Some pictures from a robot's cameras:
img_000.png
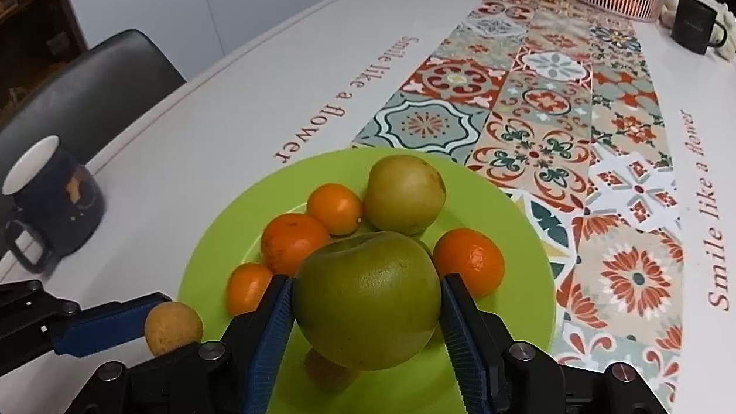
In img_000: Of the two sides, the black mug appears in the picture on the left.
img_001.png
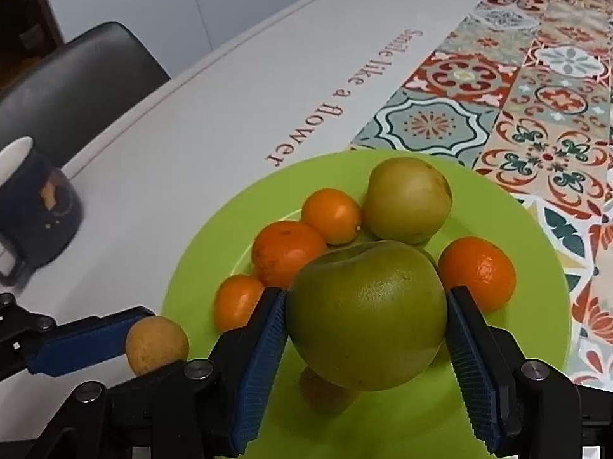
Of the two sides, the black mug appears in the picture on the left.
